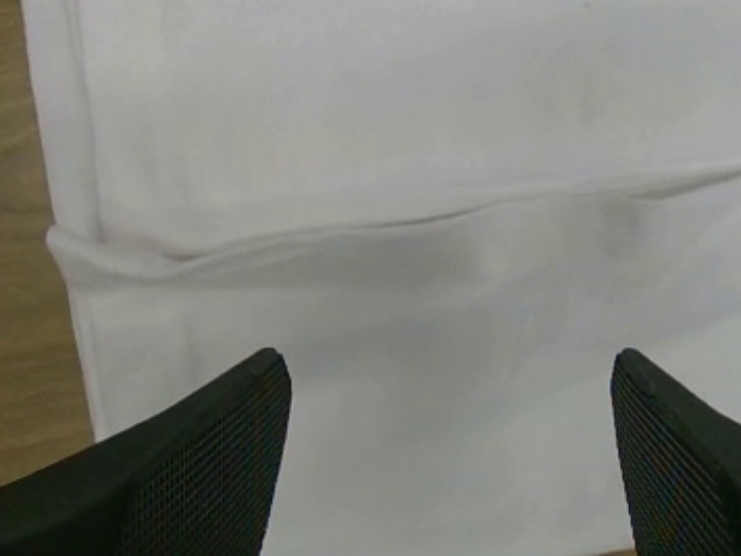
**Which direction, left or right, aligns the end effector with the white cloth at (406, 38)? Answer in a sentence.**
To center on the white cloth at (406, 38), the arm must translate left.

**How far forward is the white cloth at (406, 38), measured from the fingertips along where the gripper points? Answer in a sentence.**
For the fingertips to be even with the white cloth at (406, 38), the arm must advance 8.8 centimeters.

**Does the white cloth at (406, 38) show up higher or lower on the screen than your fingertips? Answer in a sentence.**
The white cloth at (406, 38) is higher in the picture.

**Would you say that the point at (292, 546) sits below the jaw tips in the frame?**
Yes.

